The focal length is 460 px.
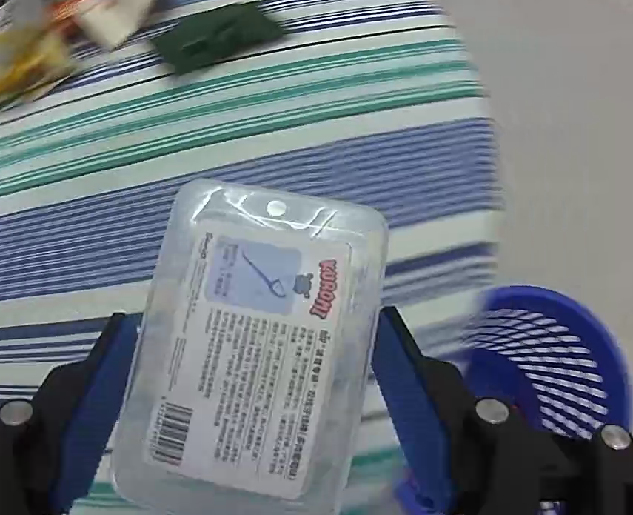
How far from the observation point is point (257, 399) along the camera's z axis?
10.7cm

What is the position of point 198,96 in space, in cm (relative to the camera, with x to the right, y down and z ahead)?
(-6.5, -8.9, 23.7)

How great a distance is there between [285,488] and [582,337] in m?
0.414

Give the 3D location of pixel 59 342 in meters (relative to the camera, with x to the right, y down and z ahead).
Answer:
(-0.113, 0.041, 0.179)

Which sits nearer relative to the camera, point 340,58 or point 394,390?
point 394,390

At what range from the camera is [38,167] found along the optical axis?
22.1cm

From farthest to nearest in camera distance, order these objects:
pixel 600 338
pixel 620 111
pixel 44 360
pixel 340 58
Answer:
pixel 620 111 → pixel 600 338 → pixel 340 58 → pixel 44 360

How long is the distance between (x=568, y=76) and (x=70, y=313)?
1.087 meters

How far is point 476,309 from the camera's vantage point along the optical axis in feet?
0.610

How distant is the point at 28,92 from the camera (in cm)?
24.6

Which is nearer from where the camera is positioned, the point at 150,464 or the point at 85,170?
the point at 150,464

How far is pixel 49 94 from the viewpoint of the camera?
24.5 centimetres

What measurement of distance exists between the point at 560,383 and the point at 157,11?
0.524 m

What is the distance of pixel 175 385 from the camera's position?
107 mm

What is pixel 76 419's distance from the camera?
7.3 centimetres

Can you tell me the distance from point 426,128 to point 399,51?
0.202ft

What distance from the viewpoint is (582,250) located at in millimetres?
710

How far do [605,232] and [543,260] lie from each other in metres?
0.161

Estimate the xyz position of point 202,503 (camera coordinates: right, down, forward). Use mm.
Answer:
(-26, 63, 101)

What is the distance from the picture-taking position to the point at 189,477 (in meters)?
0.100

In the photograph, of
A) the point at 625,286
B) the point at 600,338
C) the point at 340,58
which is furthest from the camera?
the point at 625,286

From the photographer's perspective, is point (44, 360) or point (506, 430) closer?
point (506, 430)

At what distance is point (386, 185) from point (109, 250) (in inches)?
5.23
